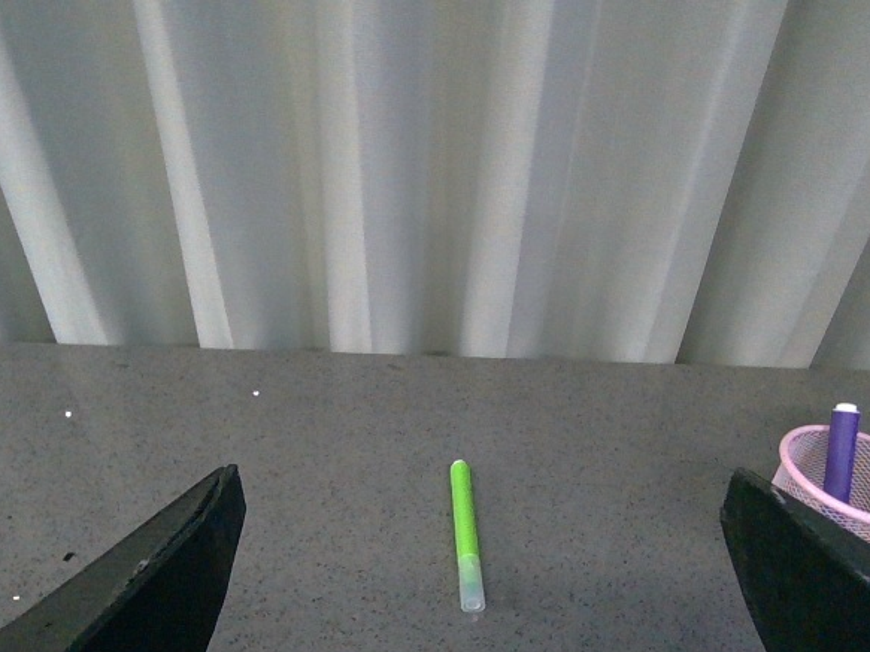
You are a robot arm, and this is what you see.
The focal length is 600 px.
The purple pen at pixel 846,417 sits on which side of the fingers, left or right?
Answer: Right, judging by the image.
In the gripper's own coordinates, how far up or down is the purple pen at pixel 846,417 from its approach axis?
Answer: Shift 158 millimetres down.
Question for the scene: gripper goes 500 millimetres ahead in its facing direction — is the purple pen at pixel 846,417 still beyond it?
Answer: nope
